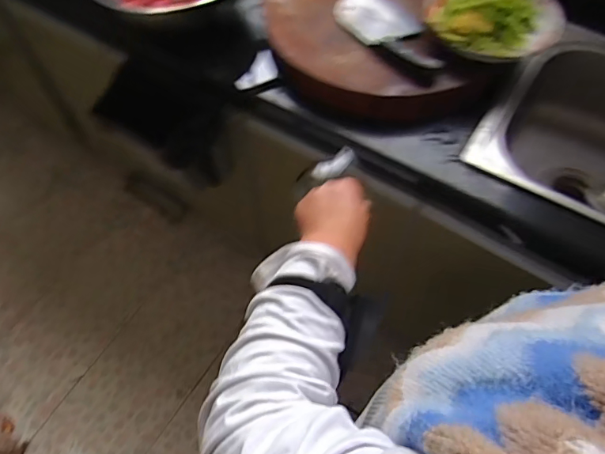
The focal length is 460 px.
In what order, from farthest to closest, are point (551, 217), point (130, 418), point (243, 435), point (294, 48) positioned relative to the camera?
point (130, 418)
point (294, 48)
point (551, 217)
point (243, 435)

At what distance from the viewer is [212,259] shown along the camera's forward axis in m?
1.475

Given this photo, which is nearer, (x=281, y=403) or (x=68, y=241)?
(x=281, y=403)

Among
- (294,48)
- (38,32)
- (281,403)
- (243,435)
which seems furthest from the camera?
(38,32)

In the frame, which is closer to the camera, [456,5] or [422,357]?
[422,357]

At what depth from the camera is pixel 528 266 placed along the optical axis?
2.512ft

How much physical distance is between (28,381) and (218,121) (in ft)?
3.008

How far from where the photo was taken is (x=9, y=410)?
1.158 meters

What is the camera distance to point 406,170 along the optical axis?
28.85 inches

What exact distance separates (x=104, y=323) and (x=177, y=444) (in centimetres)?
39.5

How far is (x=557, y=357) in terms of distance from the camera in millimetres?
218

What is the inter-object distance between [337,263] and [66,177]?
133.7cm

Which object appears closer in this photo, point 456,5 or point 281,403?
point 281,403

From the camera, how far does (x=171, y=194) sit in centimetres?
143.4

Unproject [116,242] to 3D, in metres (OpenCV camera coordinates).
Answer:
(-0.573, 0.048, 1.392)

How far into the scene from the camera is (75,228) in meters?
1.408

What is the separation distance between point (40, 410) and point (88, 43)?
3.136 ft

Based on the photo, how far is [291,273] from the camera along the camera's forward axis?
0.408 metres

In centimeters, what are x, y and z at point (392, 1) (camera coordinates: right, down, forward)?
(15.8, -39.9, 83.9)

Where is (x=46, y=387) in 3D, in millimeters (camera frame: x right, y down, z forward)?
(-714, 448, 1236)

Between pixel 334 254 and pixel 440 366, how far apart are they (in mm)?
166

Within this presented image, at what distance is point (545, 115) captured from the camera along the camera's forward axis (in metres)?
0.937

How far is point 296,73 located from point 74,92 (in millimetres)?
652
